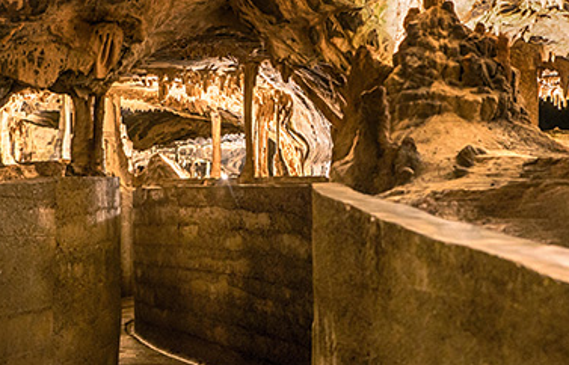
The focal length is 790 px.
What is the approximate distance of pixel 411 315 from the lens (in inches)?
89.4

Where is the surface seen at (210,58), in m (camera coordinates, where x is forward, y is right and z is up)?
(14.56, -1.38, 2.32)

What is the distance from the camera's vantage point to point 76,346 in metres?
5.03

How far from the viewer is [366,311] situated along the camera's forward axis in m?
2.70

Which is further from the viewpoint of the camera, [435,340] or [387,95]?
[387,95]

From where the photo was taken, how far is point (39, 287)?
4595mm

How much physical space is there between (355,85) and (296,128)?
20.4 feet

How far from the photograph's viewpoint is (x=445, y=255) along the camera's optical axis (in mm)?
2013

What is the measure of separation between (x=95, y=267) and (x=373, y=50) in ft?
22.4

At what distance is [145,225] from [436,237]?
281 inches

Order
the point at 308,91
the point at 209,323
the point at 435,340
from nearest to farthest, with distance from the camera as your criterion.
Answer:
1. the point at 435,340
2. the point at 209,323
3. the point at 308,91

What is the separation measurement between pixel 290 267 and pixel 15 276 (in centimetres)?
257

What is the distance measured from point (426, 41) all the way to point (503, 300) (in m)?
4.11

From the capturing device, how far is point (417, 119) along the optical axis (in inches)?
215

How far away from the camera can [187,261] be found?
8.08 m

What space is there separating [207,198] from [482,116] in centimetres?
306

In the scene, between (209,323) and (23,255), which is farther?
(209,323)

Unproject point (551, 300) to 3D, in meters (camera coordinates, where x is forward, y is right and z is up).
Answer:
(1.59, 0.52, -0.23)

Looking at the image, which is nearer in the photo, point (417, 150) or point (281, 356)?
point (417, 150)

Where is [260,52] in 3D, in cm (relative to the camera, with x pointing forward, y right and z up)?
(1376, -43, 229)

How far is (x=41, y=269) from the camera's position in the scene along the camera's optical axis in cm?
463

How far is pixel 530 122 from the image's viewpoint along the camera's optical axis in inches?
224

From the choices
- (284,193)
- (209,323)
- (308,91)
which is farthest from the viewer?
(308,91)
